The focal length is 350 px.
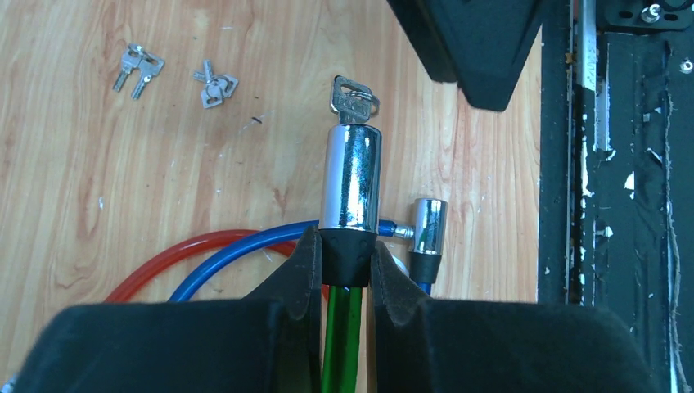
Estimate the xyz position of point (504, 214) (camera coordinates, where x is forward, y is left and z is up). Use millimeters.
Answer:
(274, -118, -11)

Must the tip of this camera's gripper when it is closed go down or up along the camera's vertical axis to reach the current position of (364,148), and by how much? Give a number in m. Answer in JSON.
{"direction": "up", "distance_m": 0.037}

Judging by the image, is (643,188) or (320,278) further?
(643,188)

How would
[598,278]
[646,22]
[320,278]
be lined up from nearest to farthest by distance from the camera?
[320,278] → [598,278] → [646,22]

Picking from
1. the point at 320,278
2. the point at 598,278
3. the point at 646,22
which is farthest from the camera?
the point at 646,22

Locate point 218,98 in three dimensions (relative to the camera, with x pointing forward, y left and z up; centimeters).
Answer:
(29.2, 11.2, 8.4)

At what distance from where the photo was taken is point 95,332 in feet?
0.11

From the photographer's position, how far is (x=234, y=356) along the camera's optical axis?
35 mm

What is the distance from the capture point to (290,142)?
0.945 feet

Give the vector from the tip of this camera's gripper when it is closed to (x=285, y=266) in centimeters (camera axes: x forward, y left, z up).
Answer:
(-4.4, 1.9, -0.1)

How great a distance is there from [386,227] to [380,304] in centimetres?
18.0

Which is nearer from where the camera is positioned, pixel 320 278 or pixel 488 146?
pixel 320 278

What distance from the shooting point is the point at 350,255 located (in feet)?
0.39

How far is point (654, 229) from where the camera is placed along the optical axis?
266 millimetres

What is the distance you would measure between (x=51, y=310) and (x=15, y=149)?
0.459 feet

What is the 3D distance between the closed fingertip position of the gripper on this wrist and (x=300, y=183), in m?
0.14

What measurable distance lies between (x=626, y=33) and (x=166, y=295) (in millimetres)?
431

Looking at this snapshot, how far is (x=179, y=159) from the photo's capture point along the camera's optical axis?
28.9 cm

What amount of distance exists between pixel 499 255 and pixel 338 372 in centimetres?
19.8

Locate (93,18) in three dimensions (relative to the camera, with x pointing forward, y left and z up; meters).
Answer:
(0.311, 0.231, 0.162)

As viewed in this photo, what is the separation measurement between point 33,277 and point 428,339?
361 mm

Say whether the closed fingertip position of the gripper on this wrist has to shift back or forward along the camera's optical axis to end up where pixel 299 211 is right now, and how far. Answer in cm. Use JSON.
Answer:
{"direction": "forward", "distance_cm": 13.0}

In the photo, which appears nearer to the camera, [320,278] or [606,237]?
[320,278]

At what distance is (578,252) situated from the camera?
270 mm

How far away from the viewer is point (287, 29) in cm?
30.3

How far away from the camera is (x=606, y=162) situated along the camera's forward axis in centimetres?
27.7

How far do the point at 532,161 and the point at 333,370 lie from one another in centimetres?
24.0
